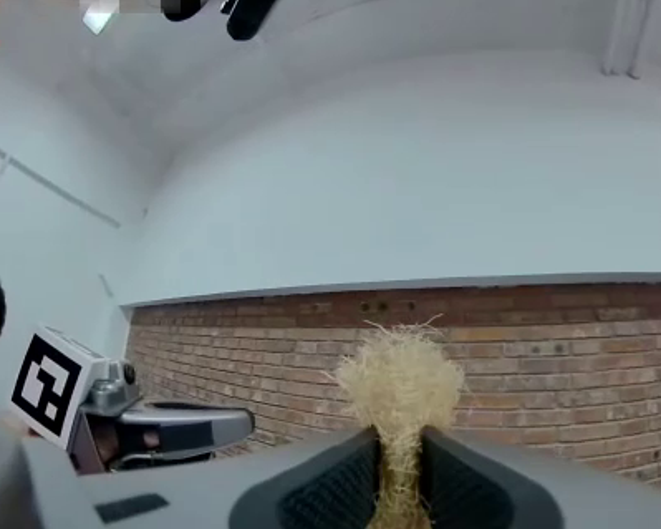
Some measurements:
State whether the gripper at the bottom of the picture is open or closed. Closed around an object
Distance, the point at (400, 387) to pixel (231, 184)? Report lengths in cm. 189
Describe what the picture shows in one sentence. A gripper with dark fingers holds a bundle of pale, straw-coloured fibres in front of a brick wall with a pale wall above it, while another device bearing a black-and-white marker cube is visible at the left.
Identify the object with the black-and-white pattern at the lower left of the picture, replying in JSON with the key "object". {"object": "white cube with a black-and-white square marker"}
